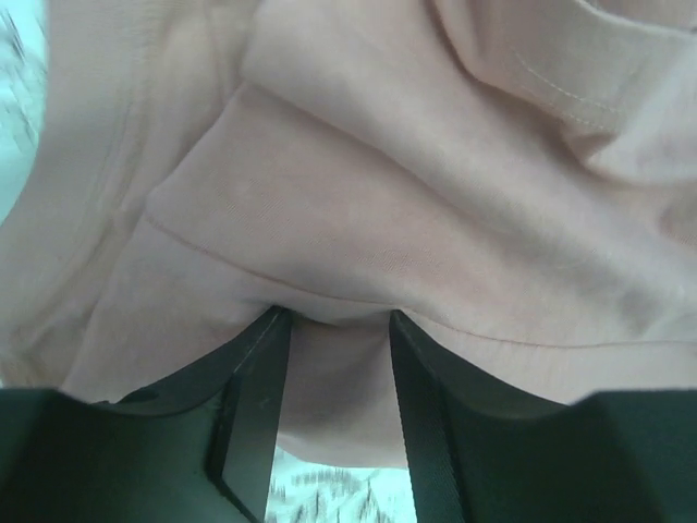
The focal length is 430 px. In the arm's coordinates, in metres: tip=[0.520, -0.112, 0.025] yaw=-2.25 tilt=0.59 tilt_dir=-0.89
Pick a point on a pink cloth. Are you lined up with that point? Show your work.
Pink cloth: at (473, 166)
Spot straight below the gripper: (335, 317)
Error right in the picture ≈ 0.045 m
Error up in the picture ≈ 0.051 m
Picture right, in the arm's axes = (cos(yaw), sin(yaw)) = (cos(-2.25), sin(-2.25)) = (-0.628, -0.778)
Picture up, in the arm's axes = (-sin(yaw), cos(yaw)) = (0.778, -0.628)
Move = error right · picture right + error up · picture up = 0.045 · (-0.628, -0.778) + 0.051 · (0.778, -0.628) = (0.011, -0.067) m
Goal = tip + move = (0.520, -0.112) + (0.011, -0.067) = (0.531, -0.179) m
Distance to move = √(0.011² + (-0.067)²) = 0.068 m
Lined up (within 0.02 m)? 0.068 ≥ 0.02, so no
